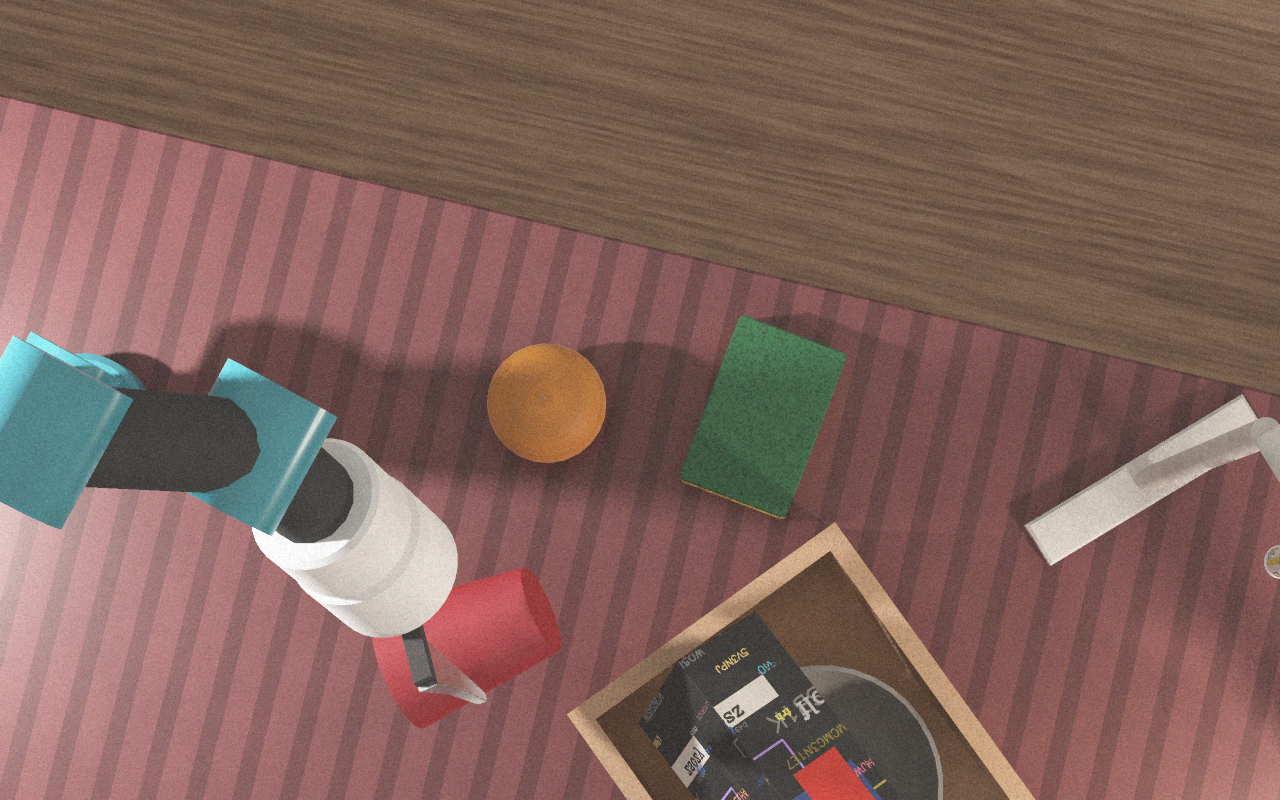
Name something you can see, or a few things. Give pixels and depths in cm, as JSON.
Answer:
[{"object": "cup", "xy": [476, 640], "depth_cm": 162.5}]

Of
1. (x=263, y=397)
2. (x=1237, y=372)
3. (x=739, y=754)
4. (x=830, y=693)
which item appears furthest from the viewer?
(x=1237, y=372)

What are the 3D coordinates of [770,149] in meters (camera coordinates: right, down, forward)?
(0.116, -0.223, 2.584)

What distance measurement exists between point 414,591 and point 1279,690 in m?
0.605

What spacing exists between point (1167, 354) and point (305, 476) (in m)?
1.297

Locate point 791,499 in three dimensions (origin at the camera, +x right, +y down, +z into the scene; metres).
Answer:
(0.095, 0.062, 1.810)

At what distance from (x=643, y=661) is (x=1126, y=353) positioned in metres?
0.933

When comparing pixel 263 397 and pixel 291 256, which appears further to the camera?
pixel 291 256

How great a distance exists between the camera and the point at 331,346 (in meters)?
1.853

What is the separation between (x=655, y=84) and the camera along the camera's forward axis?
2.591 meters

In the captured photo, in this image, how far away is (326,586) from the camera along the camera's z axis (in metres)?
1.490

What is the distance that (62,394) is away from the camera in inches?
50.25

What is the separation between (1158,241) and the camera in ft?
8.427

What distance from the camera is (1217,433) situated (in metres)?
1.823

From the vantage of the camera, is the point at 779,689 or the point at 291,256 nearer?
the point at 779,689

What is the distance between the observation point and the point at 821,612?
182.8 cm

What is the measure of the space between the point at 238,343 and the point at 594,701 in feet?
1.090

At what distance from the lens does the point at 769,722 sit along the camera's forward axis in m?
1.662
